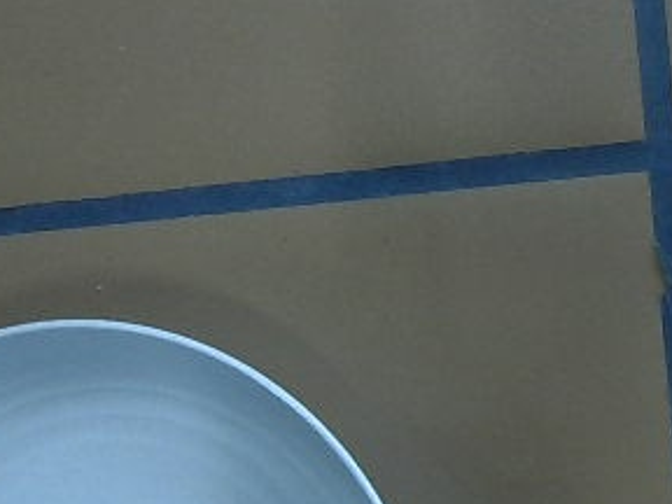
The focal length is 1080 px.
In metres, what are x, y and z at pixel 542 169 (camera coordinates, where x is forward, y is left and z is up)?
(0.348, -0.067, 0.027)

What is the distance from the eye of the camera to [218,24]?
38.2 cm

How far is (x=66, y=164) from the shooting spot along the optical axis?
15.50 inches

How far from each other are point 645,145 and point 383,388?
0.12m

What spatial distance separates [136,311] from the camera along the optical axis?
384 mm

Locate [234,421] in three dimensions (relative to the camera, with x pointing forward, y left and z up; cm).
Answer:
(36.1, 3.2, -5.5)

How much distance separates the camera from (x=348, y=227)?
14.36 inches

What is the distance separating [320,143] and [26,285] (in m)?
0.12

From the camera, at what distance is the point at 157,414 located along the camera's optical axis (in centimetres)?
37.2

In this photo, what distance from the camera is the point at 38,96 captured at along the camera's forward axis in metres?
0.40

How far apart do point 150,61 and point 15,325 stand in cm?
10.3

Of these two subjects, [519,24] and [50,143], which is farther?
[50,143]

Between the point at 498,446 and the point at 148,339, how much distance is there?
0.12 m

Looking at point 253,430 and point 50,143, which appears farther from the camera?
point 50,143

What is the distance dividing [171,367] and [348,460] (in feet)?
0.23

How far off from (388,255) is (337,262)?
18 mm

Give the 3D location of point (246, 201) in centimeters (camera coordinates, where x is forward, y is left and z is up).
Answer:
(37.5, 3.0, 1.7)

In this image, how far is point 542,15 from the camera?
351 mm

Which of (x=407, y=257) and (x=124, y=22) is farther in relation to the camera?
(x=124, y=22)

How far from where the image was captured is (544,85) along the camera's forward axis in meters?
0.35

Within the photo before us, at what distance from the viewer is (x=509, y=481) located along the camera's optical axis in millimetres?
345
